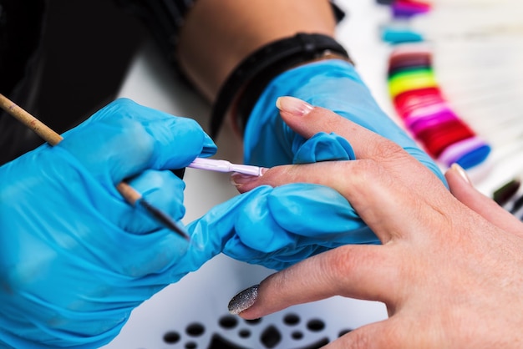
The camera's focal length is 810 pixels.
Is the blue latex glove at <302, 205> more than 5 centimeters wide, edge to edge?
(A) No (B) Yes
B
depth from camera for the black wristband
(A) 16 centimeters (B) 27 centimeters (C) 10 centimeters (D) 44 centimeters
D
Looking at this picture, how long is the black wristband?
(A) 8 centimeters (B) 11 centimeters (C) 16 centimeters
A
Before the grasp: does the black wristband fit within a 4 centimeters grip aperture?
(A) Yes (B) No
A
